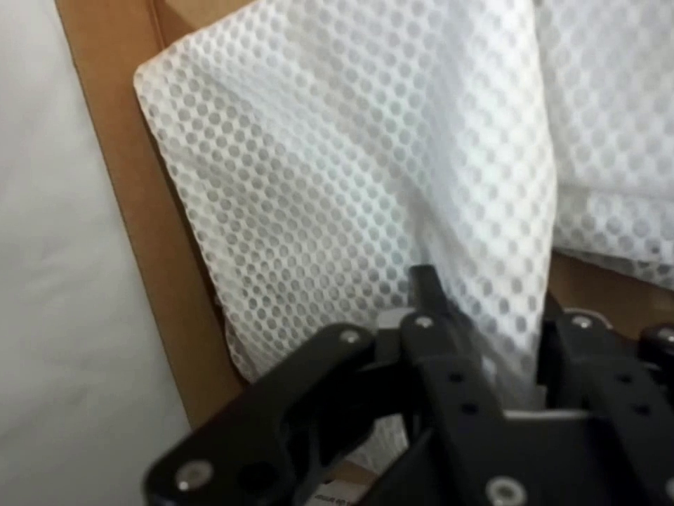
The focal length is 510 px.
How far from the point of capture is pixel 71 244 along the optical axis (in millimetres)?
210

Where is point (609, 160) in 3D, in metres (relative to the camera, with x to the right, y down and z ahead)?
(0.077, -0.026, 0.140)

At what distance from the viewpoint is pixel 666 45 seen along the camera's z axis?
12.9cm

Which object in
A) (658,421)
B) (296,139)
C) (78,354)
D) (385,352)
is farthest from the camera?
(78,354)

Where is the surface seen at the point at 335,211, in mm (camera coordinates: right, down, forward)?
(0, -15, 184)

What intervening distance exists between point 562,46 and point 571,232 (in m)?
0.056

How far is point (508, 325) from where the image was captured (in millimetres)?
131

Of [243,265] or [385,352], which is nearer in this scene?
[385,352]

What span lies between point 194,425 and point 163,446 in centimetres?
1.6

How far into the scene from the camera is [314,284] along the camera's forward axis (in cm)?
19.9

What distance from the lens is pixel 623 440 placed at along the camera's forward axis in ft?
0.249

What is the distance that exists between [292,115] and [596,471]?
14.6 cm

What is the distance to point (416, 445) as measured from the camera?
8.9 cm

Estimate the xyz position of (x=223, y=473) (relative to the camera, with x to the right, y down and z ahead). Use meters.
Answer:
(-0.018, 0.035, 0.083)

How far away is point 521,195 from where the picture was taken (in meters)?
0.132

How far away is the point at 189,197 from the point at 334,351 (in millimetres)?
133

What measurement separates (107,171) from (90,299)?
0.053 meters

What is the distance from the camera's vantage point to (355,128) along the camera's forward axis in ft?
0.568

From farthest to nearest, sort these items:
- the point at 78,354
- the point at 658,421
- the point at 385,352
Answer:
1. the point at 78,354
2. the point at 385,352
3. the point at 658,421

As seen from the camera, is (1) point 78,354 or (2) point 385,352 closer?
(2) point 385,352

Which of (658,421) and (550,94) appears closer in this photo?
(658,421)

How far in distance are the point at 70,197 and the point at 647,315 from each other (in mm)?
219

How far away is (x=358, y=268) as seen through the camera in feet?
0.605
